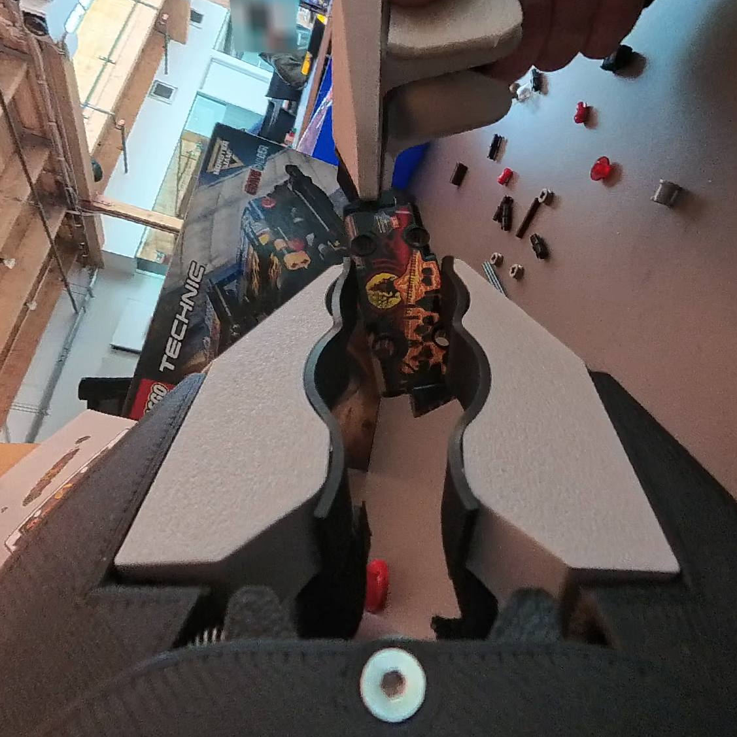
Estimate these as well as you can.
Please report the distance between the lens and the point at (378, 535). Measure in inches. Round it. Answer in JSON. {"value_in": 15}
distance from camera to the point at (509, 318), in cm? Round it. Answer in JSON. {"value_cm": 11}
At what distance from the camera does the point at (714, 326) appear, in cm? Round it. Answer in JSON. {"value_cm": 16}
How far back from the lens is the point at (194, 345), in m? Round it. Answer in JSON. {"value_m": 0.41}
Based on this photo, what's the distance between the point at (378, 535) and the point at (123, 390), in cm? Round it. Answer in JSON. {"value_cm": 79}
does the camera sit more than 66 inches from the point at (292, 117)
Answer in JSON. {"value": true}
